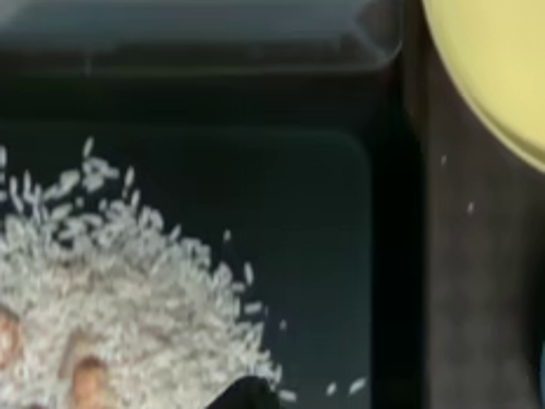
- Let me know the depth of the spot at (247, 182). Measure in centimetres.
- 29.5 centimetres
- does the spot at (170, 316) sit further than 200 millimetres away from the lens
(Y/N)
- Y
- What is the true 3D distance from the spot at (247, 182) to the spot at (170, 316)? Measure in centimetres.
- 5.5 centimetres
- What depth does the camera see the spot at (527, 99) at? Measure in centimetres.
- 30.5 centimetres
